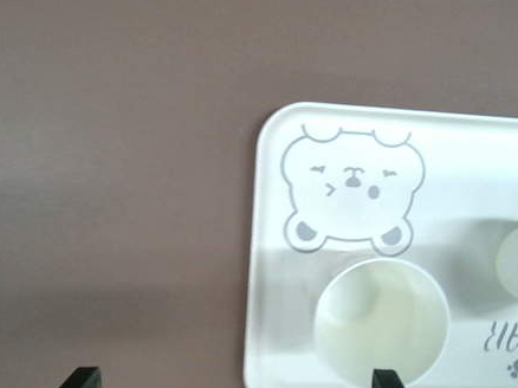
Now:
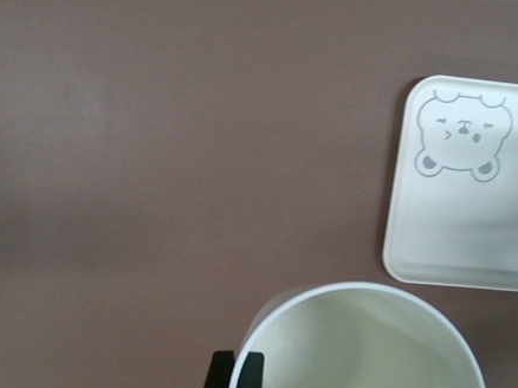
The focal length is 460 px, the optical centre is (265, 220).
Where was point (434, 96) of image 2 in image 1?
[304, 134]
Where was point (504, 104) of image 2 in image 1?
[409, 142]
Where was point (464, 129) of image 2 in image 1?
[353, 180]
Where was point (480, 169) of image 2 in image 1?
[384, 238]
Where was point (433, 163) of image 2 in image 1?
[312, 233]
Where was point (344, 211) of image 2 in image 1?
[183, 309]
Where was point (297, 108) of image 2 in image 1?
[98, 158]
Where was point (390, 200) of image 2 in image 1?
[251, 290]
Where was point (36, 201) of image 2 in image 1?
out of view
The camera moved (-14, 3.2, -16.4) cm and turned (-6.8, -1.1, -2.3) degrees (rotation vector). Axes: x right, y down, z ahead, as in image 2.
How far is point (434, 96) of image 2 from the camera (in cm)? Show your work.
Match in image 1: (304, 134)
Lens distortion: small
Without the rotation = (304, 134) rotated by (6.8, 1.1, 2.3) degrees = (319, 78)
Shift in x = 319 - 434 = -115 px
Pixels from centre = 319 - 265 = 54 px
Depth = (focal length * move right - pixels from centre * move ahead) / shift = (460 * (-14) - 54 * (-16.4)) / (-115) = (-6440 - (-885.6)) / (-115) = -5554.4 / (-115) = 48.3 cm
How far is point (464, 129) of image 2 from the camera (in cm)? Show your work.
Match in image 1: (353, 180)
Lens distortion: small
Without the rotation = (353, 180) rotated by (6.8, 1.1, 2.3) degrees = (366, 128)
Shift in x = 366 - 464 = -98 px
Pixels from centre = 366 - 265 = 101 px
Depth = (focal length * move right - pixels from centre * move ahead) / shift = (460 * (-14) - 101 * (-16.4)) / (-98) = (-6440 - (-1656.4)) / (-98) = -4783.6 / (-98) = 48.8 cm
